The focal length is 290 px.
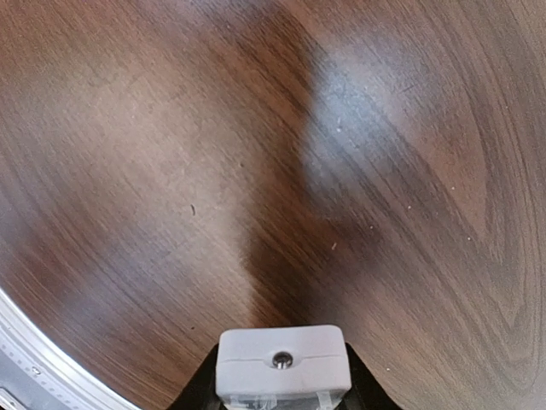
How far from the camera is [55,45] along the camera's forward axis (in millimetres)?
81

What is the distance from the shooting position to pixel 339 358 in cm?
6.6

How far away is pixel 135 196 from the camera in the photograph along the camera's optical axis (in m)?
0.104

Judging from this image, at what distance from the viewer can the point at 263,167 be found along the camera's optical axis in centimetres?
9.8

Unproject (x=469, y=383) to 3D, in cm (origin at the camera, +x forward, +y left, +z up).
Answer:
(15.2, -14.3, -13.4)

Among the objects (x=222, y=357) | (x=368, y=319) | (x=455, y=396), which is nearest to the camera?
(x=222, y=357)

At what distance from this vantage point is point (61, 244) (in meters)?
0.117

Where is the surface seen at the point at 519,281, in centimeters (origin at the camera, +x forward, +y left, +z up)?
(11.3, -13.0, -4.2)

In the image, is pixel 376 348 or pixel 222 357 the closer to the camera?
pixel 222 357

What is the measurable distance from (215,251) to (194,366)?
86 millimetres

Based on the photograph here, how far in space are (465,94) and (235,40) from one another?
0.081 meters

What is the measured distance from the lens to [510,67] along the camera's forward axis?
7.6cm

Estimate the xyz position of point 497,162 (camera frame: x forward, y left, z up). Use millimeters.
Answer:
(91, -88, 16)

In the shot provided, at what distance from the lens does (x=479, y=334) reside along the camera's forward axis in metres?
0.129

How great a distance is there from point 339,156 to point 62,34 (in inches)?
4.68

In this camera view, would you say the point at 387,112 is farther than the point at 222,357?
Yes

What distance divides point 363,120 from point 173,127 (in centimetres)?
6.4

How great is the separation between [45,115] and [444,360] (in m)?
0.245

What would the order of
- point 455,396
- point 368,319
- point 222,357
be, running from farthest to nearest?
point 455,396
point 368,319
point 222,357

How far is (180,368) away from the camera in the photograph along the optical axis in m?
0.148

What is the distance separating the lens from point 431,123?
0.088 m

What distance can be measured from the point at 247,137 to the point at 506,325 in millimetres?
181
